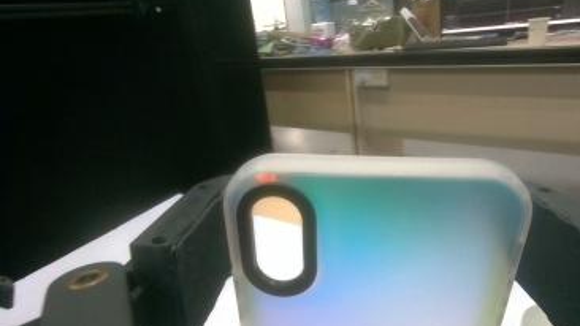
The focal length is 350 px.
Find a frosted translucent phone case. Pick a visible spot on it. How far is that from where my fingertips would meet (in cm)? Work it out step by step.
Where the fingertips would meet: at (363, 191), depth ~ 11.2 cm
Frosted translucent phone case: at (420, 222), depth ~ 7.1 cm
Ahead = object depth - fingertip depth = 7.1 - 11.2 = -4.1 cm
Right of the fingertips ~ 0.9 cm
Down from the fingertips ~ 0.4 cm
Straight-line distance = sqrt(ahead**2 + right**2 + down**2) = sqrt((-4.1)**2 + 0.9**2 + 0.4**2) = 4.2 cm
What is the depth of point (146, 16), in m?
1.27
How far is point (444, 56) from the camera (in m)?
1.29
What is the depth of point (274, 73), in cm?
188.8
